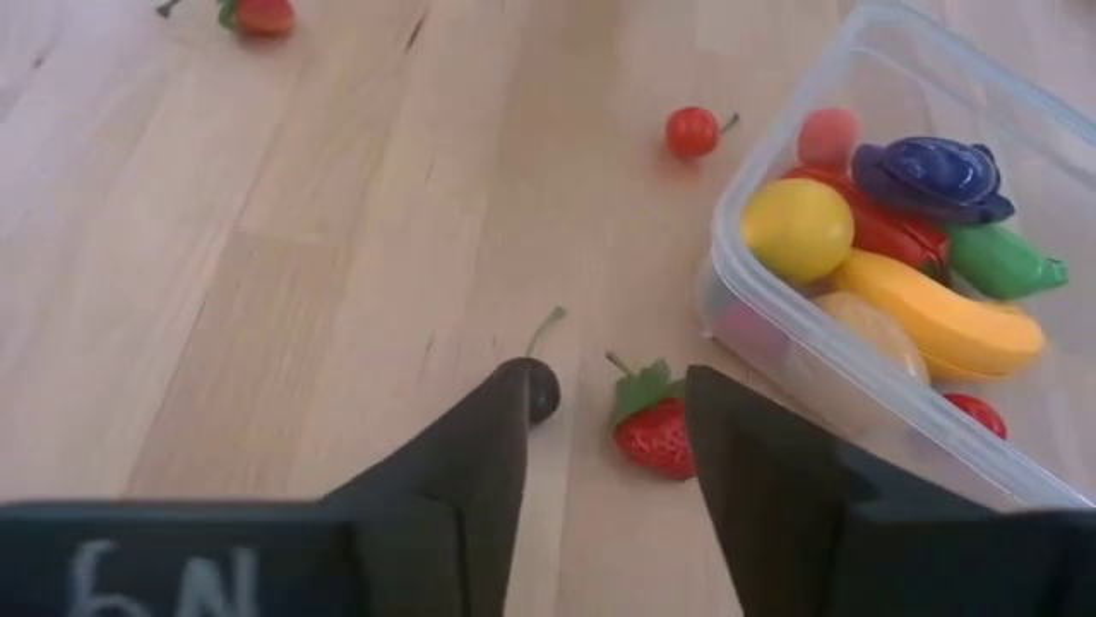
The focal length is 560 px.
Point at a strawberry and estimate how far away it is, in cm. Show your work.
Location: (648, 417)
Edge pixels: (647, 367), (656, 471)
Apparent size = √((656 - 647)² + (471 - 367)²) = 104 px
True size ≈ 3.7 cm
Distance from the camera = focal length × true size / apparent size = 560 × 3.7 / 104 = 19.9 cm
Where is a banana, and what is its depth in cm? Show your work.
Location: (976, 336)
Edge pixels: (836, 287), (1029, 363)
Apparent size = √((1029 - 836)² + (363 - 287)²) = 207 px
True size ≈ 8.6 cm
Distance from the camera = focal length × true size / apparent size = 560 × 8.6 / 207 = 23.3 cm
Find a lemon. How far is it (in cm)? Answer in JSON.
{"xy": [797, 215], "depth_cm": 21.9}
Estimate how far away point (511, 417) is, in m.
0.093
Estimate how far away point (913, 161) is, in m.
0.222
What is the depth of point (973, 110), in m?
0.246
